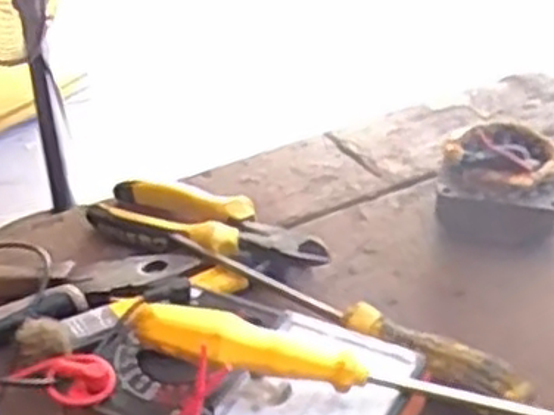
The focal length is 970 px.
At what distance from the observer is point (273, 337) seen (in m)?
0.442

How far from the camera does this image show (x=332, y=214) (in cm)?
63.2

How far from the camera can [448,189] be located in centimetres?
58.6

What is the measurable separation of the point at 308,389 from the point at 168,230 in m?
0.164

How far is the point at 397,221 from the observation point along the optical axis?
62.3 cm

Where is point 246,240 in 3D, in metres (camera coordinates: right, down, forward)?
(-0.018, 0.020, 0.574)

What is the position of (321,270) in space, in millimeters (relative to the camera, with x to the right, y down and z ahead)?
(27, 37, 578)

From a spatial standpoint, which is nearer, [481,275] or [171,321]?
[171,321]

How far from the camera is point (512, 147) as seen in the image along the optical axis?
1.928ft

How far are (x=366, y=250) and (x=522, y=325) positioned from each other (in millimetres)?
110

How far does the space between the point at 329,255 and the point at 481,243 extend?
0.096 metres

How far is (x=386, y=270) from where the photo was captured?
58.2 centimetres

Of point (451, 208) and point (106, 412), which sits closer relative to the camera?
point (106, 412)

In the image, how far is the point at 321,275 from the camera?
22.72 inches

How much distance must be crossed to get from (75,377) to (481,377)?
0.194 m

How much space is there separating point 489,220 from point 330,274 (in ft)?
0.336

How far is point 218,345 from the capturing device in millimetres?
430

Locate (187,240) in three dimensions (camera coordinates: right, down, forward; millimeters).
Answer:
(-52, 20, 571)

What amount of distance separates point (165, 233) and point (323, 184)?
13.3cm

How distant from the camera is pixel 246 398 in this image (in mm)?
451

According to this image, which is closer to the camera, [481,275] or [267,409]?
[267,409]
